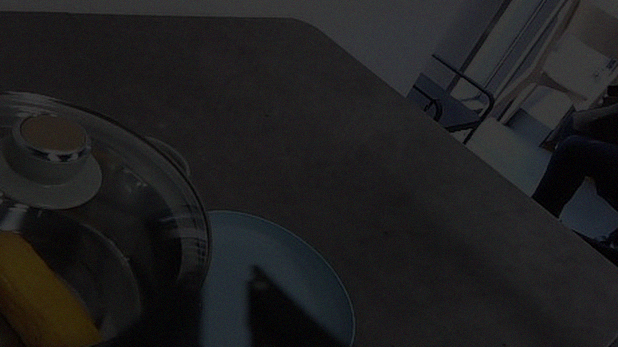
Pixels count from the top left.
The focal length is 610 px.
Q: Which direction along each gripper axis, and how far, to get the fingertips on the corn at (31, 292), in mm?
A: left by 127; down by 147; forward by 228
